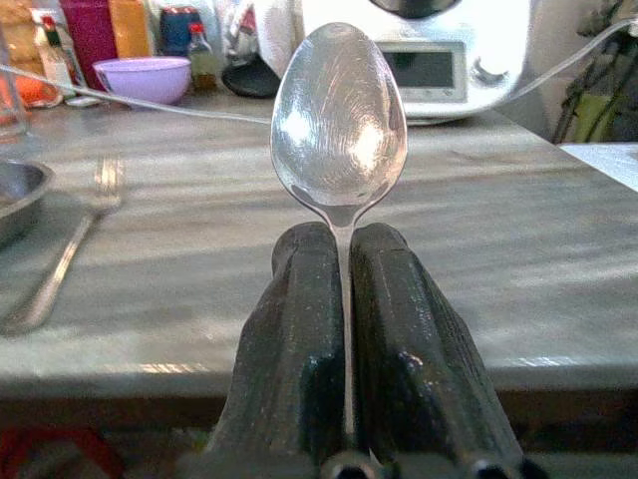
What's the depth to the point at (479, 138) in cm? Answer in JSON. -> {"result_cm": 46.6}
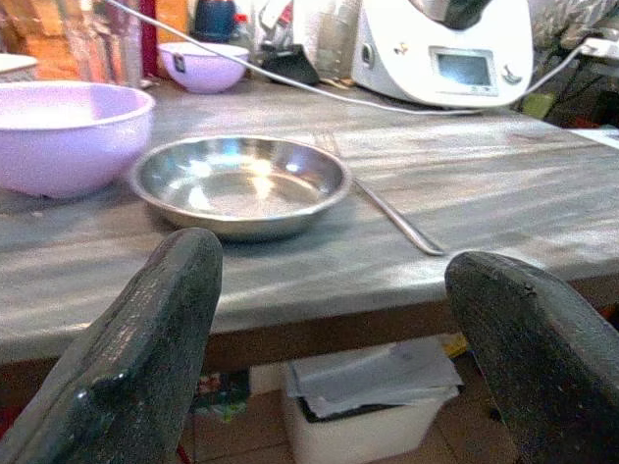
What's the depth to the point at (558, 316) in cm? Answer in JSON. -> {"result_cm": 6.6}
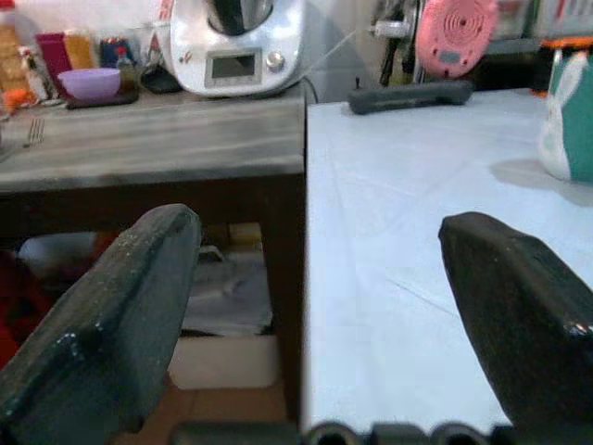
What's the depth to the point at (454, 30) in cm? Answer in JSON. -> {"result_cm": 63.4}
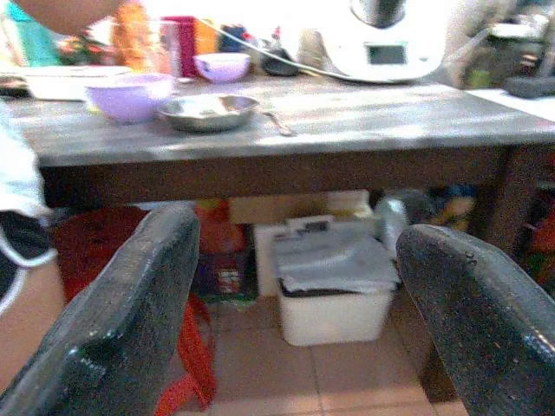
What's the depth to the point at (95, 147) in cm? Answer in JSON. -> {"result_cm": 47.5}
